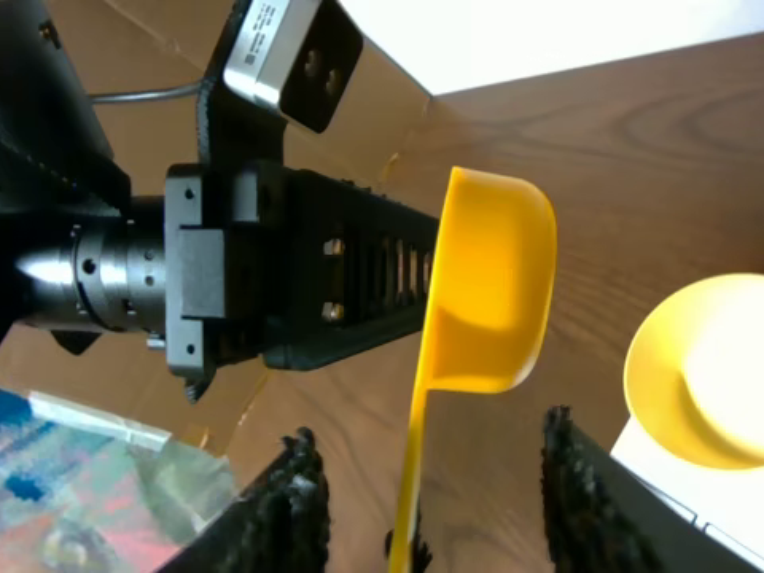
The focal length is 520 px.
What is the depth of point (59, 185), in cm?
17.5
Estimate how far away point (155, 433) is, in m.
0.933
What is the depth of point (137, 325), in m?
0.186
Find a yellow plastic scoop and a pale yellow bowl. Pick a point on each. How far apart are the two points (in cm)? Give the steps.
Yellow plastic scoop: at (495, 253), depth ~ 11.9 cm
Pale yellow bowl: at (740, 365), depth ~ 32.5 cm
Offset across the image ~ 19.7 cm
Depth offset = 32.5 - 11.9 = 20.6 cm
Straight-line distance = sqrt(offset across the image**2 + depth offset**2) = sqrt(19.7**2 + 20.6**2) = 28.5 cm
